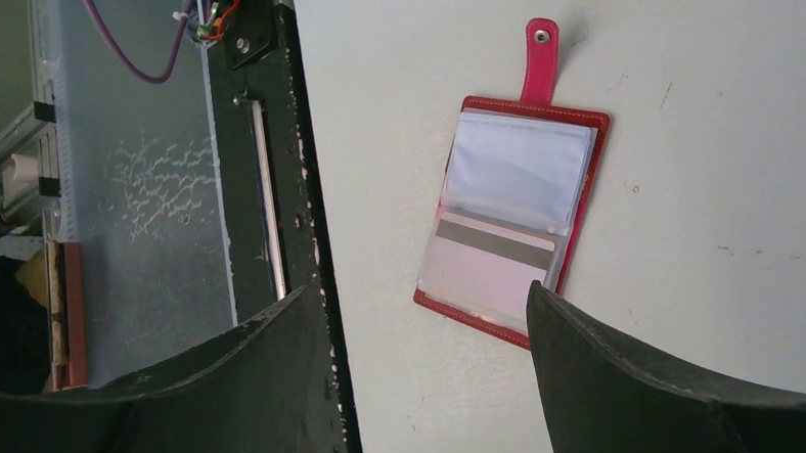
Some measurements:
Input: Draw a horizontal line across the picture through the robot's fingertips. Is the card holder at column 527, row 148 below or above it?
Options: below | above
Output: above
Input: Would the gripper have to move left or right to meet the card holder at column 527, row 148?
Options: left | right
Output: right
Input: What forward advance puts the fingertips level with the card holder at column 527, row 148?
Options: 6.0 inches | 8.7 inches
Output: 6.0 inches
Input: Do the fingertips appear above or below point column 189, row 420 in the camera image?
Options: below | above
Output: above
